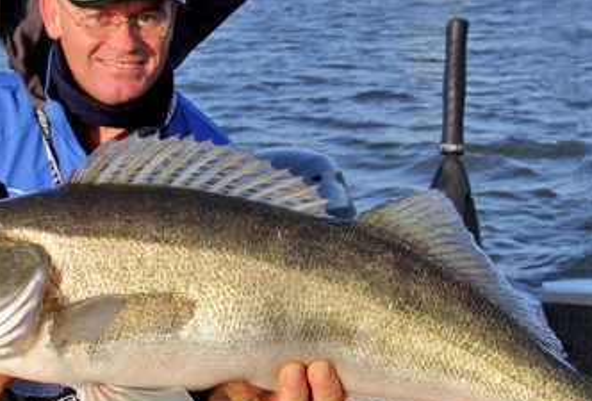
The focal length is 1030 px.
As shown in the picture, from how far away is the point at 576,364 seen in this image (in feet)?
17.2

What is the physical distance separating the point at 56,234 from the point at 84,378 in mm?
317

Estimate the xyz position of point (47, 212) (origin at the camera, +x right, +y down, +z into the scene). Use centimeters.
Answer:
(-52, 3, 215)

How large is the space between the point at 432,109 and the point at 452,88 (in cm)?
658

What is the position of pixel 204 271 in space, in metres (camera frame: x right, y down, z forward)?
(-0.20, 0.15, 2.20)

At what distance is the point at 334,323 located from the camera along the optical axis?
2.30 m

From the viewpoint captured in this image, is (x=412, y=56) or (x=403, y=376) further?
(x=412, y=56)

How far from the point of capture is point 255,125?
11380 millimetres

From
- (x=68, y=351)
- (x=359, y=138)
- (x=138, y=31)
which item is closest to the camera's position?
(x=68, y=351)

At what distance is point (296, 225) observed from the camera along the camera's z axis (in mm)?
2304

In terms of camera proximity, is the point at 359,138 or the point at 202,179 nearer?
the point at 202,179

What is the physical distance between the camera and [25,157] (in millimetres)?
3871

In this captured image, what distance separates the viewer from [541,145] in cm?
1162

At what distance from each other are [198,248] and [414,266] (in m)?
0.52

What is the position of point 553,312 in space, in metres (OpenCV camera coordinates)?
(1.30, 0.57, 5.26)

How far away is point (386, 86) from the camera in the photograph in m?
13.1

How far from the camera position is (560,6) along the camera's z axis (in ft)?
56.0

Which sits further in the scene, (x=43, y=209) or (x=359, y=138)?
(x=359, y=138)

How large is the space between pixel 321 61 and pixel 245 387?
11.6m

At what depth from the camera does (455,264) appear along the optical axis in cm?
246

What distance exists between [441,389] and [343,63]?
38.3 feet

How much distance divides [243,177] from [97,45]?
181cm

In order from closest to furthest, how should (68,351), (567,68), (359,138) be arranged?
(68,351)
(359,138)
(567,68)
